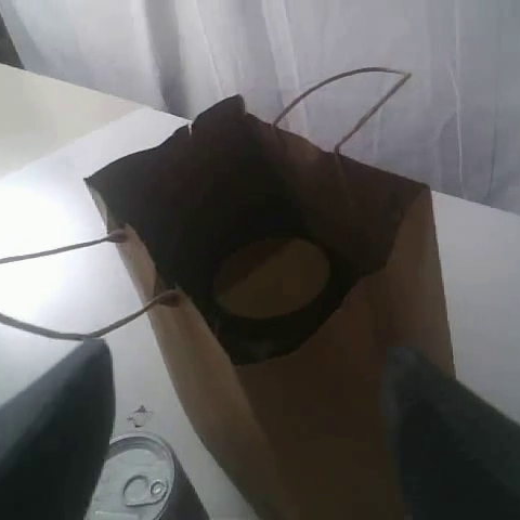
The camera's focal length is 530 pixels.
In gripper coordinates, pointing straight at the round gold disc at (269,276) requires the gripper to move down.
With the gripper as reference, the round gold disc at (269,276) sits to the right.
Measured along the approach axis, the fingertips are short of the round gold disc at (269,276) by 27.4 cm.
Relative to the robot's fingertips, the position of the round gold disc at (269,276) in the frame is higher.
